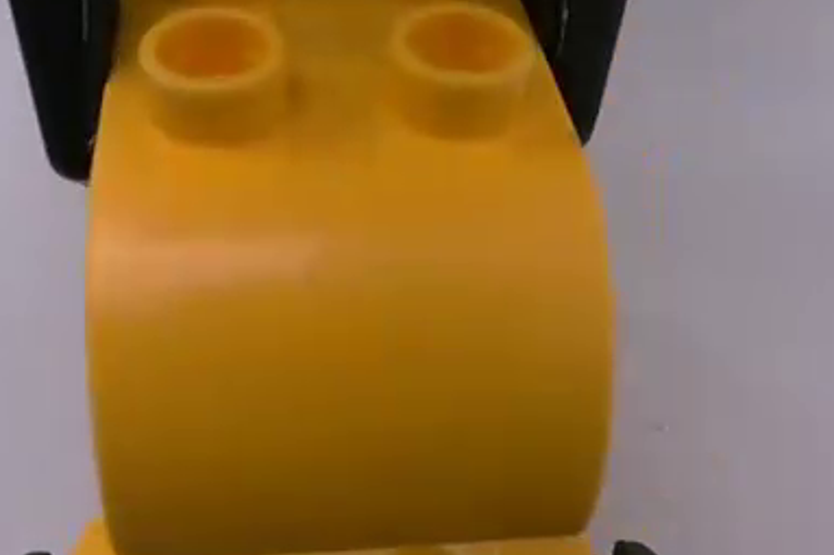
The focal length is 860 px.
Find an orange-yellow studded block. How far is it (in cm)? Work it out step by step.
Pixel: (351, 327)
Endpoints: (90, 228), (602, 228)
Span in the image = 602 - 90 = 512 px
True span ≈ 3.3 cm
Depth = focal length · true span / span in the image = 860 · 3.3 / 512 = 5.5 cm
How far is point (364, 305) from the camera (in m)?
0.05
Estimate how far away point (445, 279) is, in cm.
5.4
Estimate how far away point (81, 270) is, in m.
0.15
